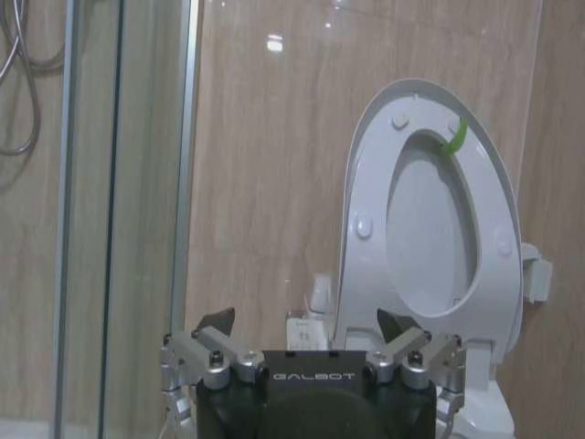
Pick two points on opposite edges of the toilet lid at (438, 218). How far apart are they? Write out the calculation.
Physical size ≈ 36.9 cm
Opposite edges: (344, 213), (517, 224)
Size in pixels = √((517 − 344)² + (224 − 213)²) = 173 px
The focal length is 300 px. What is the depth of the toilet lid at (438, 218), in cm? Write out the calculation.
Distance = focal length × physical size / size in pixels = 300 × 36.9 / 173 = 64.0 cm
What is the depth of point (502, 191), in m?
0.632
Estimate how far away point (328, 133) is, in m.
0.905
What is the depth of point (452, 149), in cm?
64.6
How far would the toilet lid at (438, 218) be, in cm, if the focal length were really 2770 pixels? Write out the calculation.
Distance = focal length × physical size / size in pixels = 2770 × 36.9 / 173 = 590.8 cm
